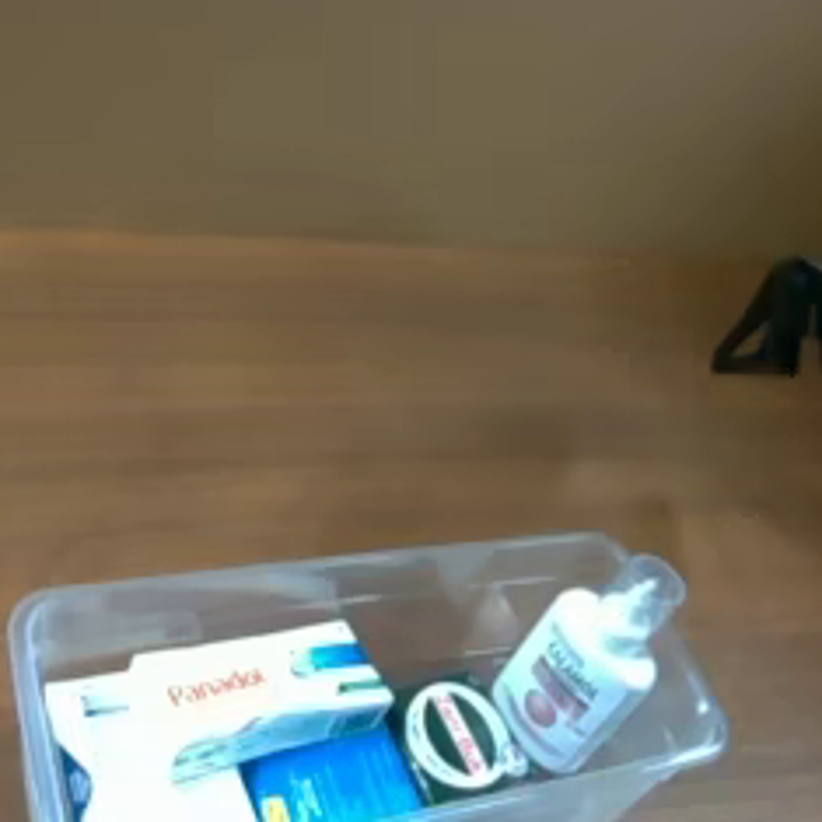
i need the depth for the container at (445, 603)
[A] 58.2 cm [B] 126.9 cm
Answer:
A
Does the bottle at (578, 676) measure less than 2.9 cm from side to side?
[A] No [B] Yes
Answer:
A
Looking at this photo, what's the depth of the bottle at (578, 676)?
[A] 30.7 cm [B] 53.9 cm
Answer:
B
